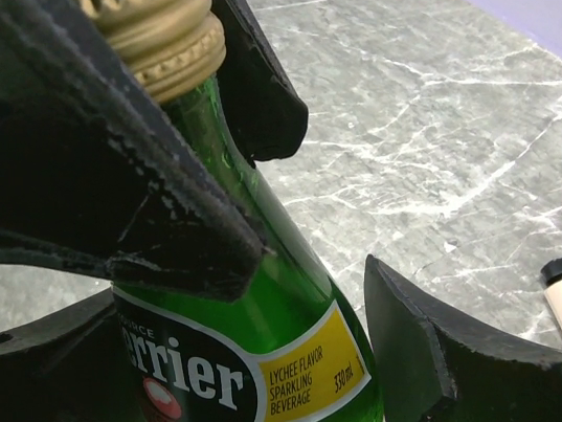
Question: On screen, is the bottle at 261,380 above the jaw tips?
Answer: no

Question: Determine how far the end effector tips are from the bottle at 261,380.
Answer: around 75 millimeters

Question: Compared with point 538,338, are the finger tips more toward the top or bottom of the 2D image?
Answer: top

